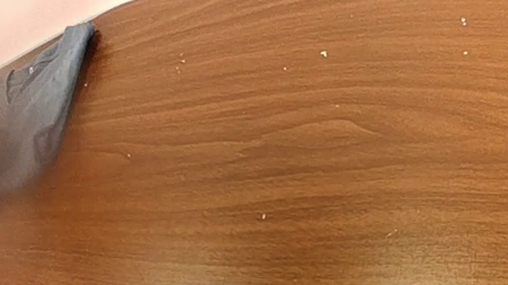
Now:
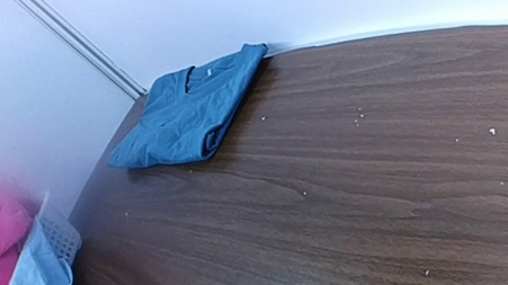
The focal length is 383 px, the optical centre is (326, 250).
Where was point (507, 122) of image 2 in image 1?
[340, 42]
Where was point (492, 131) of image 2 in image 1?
[324, 53]
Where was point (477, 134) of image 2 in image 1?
[306, 59]
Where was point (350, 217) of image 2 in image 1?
[176, 171]
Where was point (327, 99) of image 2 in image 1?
[148, 51]
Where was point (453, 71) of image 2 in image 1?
[280, 0]
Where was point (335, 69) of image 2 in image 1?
[156, 18]
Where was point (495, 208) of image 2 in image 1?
[331, 134]
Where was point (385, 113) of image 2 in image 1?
[207, 53]
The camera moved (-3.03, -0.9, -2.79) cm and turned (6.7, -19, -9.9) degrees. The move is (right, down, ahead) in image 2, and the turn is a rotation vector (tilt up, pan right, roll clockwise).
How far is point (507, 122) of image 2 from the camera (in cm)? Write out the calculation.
Match in image 1: (340, 42)
Lens distortion: too large to triangulate
Depth by eye ≈ 28.8 cm
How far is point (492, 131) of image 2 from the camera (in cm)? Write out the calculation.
Match in image 1: (324, 53)
Lens distortion: too large to triangulate
Depth by eye ≈ 29.1 cm
